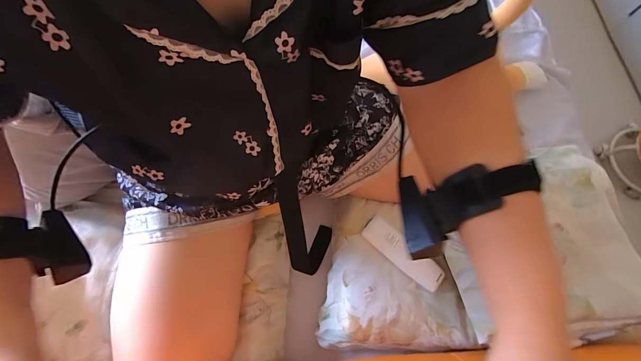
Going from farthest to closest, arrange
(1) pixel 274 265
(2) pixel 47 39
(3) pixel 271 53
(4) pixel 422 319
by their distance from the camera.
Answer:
(1) pixel 274 265
(4) pixel 422 319
(3) pixel 271 53
(2) pixel 47 39

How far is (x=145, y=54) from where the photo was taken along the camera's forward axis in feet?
0.732

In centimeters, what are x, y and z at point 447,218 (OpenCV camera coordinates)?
(10.3, 3.1, 25.5)

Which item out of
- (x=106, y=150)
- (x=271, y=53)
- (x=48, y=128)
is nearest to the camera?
(x=271, y=53)

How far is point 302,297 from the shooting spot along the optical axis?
60.2cm

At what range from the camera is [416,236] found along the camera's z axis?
0.262 metres

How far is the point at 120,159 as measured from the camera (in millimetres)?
348

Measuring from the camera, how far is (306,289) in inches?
23.94

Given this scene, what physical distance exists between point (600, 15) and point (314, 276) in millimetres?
2202

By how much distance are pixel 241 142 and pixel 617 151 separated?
5.469 ft

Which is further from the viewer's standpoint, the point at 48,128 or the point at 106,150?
the point at 48,128

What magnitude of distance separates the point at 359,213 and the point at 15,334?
464 millimetres

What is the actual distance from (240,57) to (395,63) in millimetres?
133

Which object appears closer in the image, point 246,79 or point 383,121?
point 246,79

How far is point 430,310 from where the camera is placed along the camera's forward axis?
0.516 m

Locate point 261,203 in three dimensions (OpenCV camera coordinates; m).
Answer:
(-0.089, 0.035, 0.472)

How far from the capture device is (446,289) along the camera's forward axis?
1.729 feet

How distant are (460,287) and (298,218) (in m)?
0.271

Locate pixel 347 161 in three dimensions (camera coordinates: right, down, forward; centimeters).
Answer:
(4.5, -3.1, 51.5)

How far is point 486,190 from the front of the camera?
0.228 metres

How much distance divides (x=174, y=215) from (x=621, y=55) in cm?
216.1

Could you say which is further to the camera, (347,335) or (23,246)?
(347,335)

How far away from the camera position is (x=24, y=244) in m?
0.267
